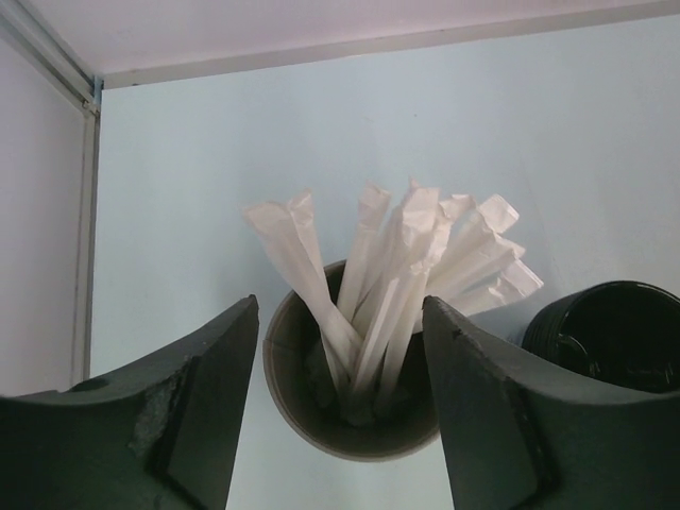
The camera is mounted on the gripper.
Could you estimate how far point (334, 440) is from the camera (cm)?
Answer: 23.0 cm
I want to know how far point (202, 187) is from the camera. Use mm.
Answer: 411 mm
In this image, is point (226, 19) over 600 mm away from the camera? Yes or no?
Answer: no
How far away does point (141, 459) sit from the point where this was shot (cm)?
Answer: 6.5 cm
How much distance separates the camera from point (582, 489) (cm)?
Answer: 5.7 cm
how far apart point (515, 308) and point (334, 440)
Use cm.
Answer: 21.8 cm
